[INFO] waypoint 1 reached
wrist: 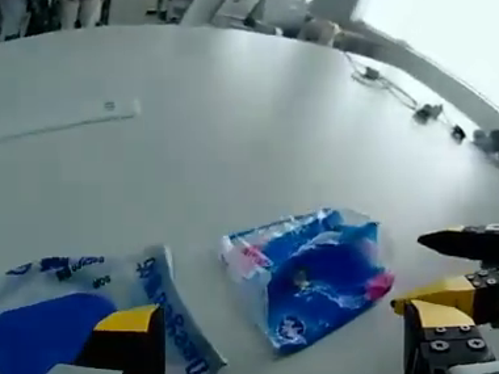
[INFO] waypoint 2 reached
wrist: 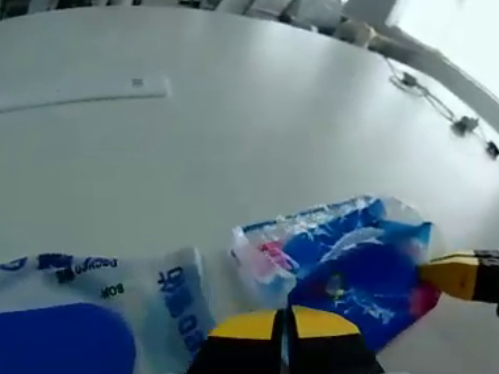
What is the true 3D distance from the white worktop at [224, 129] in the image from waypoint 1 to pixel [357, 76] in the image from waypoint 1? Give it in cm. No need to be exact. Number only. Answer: 67
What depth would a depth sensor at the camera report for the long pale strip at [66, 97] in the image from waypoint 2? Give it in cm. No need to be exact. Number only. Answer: 26
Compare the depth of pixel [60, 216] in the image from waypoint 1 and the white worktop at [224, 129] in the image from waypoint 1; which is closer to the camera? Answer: pixel [60, 216] in the image from waypoint 1
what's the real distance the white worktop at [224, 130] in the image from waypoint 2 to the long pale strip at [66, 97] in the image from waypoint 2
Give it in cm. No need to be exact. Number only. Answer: 19
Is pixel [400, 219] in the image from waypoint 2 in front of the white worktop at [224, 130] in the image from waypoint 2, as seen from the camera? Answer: yes
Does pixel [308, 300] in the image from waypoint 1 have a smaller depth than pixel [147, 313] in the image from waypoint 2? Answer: no
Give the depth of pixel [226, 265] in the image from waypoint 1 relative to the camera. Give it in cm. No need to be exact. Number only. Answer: 21
